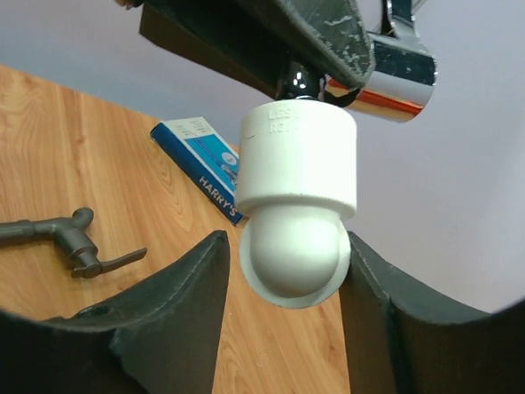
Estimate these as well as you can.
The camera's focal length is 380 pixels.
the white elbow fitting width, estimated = 3.5 cm
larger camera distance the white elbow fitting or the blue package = the blue package
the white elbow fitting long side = 6.0 cm
